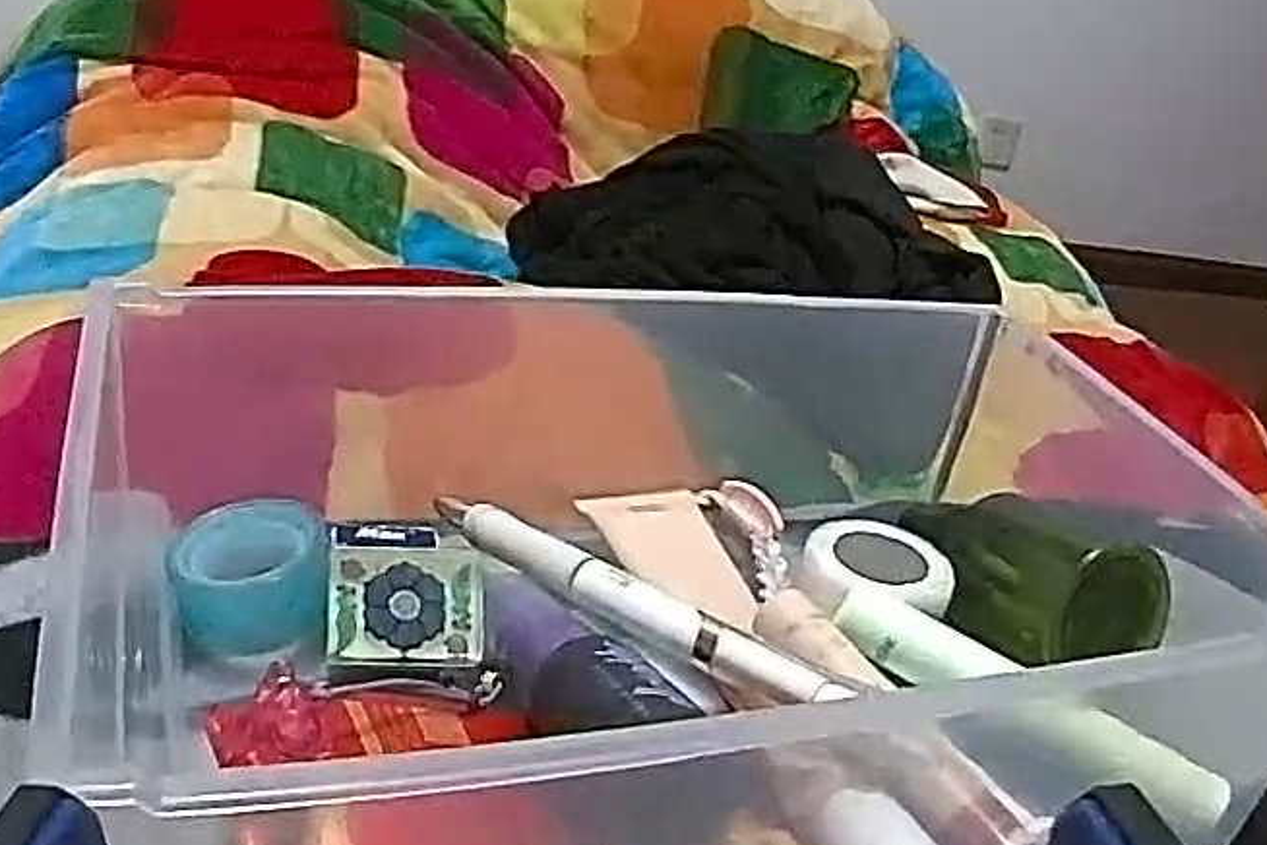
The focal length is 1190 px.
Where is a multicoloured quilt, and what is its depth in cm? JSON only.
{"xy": [305, 86], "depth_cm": 76.0}
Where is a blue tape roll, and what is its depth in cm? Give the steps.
Position in the image: (250, 566)
Edge pixels: (169, 579), (326, 579)
Size in the image = 326 - 169 = 157 px
True size ≈ 3.6 cm
Depth = focal length * true size / size in the image = 1190 * 3.6 / 157 = 27.3 cm
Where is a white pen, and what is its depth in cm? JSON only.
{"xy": [638, 609], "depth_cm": 26.0}
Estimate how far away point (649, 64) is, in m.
0.890
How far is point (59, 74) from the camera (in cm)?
72.4
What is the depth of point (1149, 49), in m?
1.962
